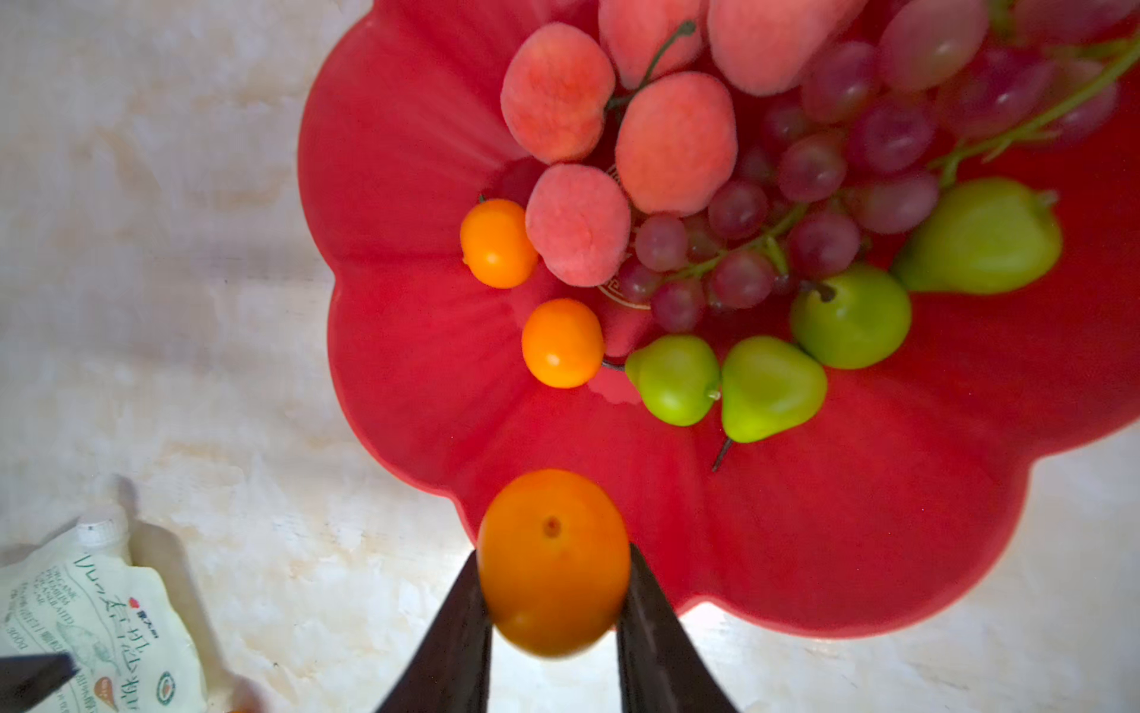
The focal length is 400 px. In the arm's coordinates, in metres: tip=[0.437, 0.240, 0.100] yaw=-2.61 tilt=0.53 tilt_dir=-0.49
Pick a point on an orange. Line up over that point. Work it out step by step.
Orange: pixel (552, 548)
Spot straight below the gripper: (550, 567)
Offset right in the picture ≈ 0.006 m
Offset up in the picture ≈ 0.014 m
Picture right, in the arm's axes = (cos(yaw), sin(yaw)) = (cos(-2.61), sin(-2.61)) = (-0.862, -0.507)
Picture up, in the arm's axes = (-sin(yaw), cos(yaw)) = (0.507, -0.862)
Move = offset right · picture right + offset up · picture up = 0.006 · (-0.862, -0.507) + 0.014 · (0.507, -0.862) = (0.002, -0.015) m
Goal = tip + move = (0.437, 0.240) + (0.002, -0.015) = (0.439, 0.225) m
Length of the move = √(0.002² + (-0.015)²) = 0.015 m
Lined up before the move (within 0.02 m)? 0.015 < 0.02, so yes
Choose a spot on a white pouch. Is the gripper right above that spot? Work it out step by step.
White pouch: pixel (85, 605)
Spot straight below the gripper: (550, 567)
Offset right in the picture ≈ -0.356 m
Offset up in the picture ≈ -0.122 m
Picture right, in the arm's axes = (cos(yaw), sin(yaw)) = (cos(-2.61), sin(-2.61)) = (-0.862, -0.507)
Picture up, in the arm's axes = (-sin(yaw), cos(yaw)) = (0.507, -0.862)
Move = offset right · picture right + offset up · picture up = -0.356 · (-0.862, -0.507) + (-0.122) · (0.507, -0.862) = (0.245, 0.286) m
Goal = tip + move = (0.437, 0.240) + (0.245, 0.286) = (0.682, 0.526) m
Length of the move = √(0.245² + 0.286²) = 0.377 m
Lined up (within 0.02 m)? 0.377 ≥ 0.02, so no
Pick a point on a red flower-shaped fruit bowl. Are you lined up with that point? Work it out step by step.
Red flower-shaped fruit bowl: pixel (849, 523)
Spot straight below the gripper: (550, 567)
Offset right in the picture ≈ 0.077 m
Offset up in the picture ≈ -0.003 m
Picture right, in the arm's axes = (cos(yaw), sin(yaw)) = (cos(-2.61), sin(-2.61)) = (-0.862, -0.507)
Picture up, in the arm's axes = (-sin(yaw), cos(yaw)) = (0.507, -0.862)
Move = offset right · picture right + offset up · picture up = 0.077 · (-0.862, -0.507) + (-0.003) · (0.507, -0.862) = (-0.068, -0.036) m
Goal = tip + move = (0.437, 0.240) + (-0.068, -0.036) = (0.369, 0.204) m
Length of the move = √((-0.068)² + (-0.036)²) = 0.077 m
Lined up (within 0.02 m)? 0.077 ≥ 0.02, so no
